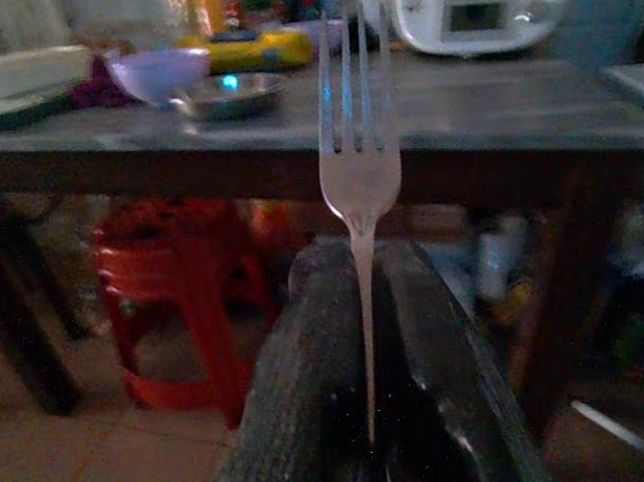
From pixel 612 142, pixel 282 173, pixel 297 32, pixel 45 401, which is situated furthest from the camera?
pixel 45 401

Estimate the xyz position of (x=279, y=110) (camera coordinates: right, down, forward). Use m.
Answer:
(-0.053, -0.164, 0.526)

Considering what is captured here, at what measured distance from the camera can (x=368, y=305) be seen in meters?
0.079

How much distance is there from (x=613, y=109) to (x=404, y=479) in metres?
0.485

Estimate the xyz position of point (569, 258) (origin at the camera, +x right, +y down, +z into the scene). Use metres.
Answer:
(0.271, 0.019, 0.459)

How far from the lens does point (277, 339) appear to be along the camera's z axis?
6.4cm

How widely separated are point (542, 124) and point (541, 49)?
1.304 ft

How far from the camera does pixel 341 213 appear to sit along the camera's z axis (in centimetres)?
10.4

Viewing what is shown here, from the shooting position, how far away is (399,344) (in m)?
0.063

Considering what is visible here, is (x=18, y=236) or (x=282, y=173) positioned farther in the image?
(x=18, y=236)

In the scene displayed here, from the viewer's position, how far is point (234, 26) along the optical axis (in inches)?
35.43

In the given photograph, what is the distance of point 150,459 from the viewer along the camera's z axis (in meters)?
0.887

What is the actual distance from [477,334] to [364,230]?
0.042m

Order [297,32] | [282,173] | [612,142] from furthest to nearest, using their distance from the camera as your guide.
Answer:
[297,32]
[282,173]
[612,142]

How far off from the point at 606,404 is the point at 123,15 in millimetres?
1410

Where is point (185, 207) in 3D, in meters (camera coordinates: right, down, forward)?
(-0.286, -0.072, 0.883)

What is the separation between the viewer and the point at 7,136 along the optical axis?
53.9cm

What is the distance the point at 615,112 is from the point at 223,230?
2.117 ft

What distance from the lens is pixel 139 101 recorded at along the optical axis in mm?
638

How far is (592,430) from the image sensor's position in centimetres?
86.6

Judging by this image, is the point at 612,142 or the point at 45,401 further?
the point at 45,401

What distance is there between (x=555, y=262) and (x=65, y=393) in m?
1.046
